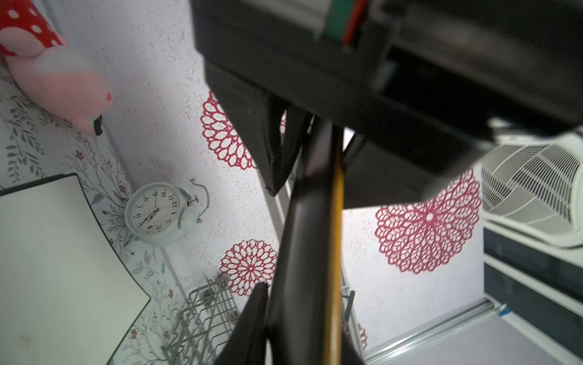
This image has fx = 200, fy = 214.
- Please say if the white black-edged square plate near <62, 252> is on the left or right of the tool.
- left
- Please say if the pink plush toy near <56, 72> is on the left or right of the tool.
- left
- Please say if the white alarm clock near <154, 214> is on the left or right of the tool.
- left
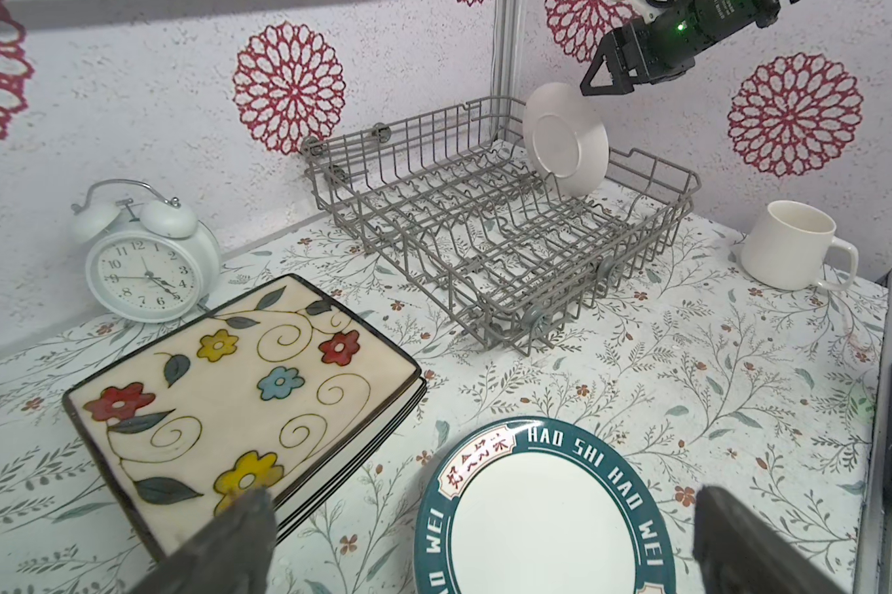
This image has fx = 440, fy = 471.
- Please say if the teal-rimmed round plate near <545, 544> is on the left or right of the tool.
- right
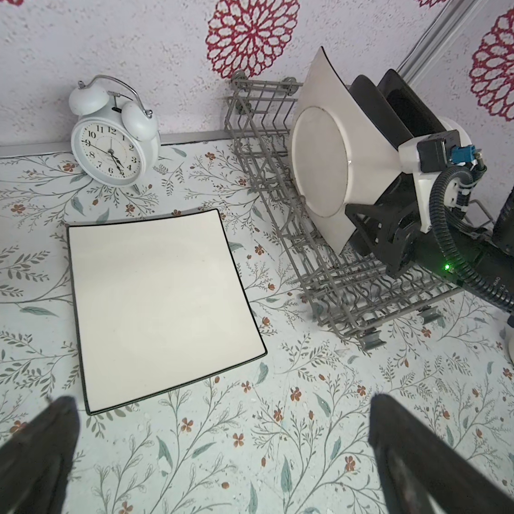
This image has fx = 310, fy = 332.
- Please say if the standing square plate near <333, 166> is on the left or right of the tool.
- right
